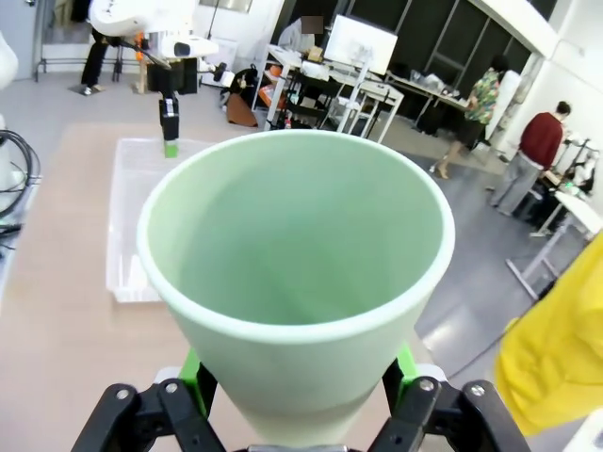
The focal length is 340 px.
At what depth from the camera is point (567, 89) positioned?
165.56 inches

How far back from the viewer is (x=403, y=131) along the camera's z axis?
4576 mm

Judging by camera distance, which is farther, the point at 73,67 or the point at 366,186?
the point at 73,67

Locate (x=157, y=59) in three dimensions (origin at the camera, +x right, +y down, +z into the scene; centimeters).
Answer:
(-22.4, -27.4, 44.4)

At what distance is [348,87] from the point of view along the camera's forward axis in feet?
10.316

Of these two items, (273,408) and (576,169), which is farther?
(576,169)

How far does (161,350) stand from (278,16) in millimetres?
4194

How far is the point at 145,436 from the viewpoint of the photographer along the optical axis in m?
0.095

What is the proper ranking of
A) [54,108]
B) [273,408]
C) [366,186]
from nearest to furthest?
[273,408], [366,186], [54,108]

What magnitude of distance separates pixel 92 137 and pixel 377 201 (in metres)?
0.894

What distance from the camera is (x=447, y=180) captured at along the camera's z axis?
381.3cm

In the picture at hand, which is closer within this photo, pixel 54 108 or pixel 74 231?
pixel 74 231

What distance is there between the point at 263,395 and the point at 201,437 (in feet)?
0.072

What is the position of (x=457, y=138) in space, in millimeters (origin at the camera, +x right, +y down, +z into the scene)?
(1749, -1124, 3516)

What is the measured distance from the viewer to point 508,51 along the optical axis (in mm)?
4699

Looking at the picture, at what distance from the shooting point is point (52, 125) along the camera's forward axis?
7.151 ft

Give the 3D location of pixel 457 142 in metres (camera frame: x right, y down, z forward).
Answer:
(1.748, -1.081, 3.522)

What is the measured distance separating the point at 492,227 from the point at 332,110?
6.880 ft

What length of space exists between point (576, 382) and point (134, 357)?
0.743 m

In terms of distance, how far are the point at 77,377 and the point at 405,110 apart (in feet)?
17.823

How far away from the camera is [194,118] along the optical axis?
9.716 ft

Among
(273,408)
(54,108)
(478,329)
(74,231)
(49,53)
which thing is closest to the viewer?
(273,408)

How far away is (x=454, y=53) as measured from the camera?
4.527 metres
